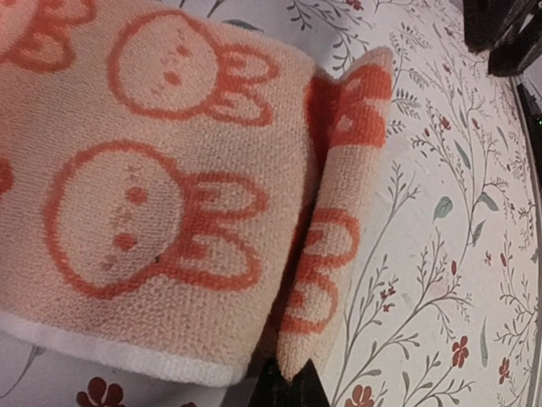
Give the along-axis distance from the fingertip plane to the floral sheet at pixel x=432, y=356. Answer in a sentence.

The gripper's remaining advance to be level with the floral sheet is 26 millimetres.

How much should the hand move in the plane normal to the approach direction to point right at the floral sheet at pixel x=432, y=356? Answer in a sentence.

To center the floral sheet at pixel x=432, y=356 on the tool axis, the gripper moves 72 millimetres to the right and 34 millimetres down.

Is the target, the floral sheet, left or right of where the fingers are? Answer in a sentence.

From the hand's current position, the floral sheet is to the right.

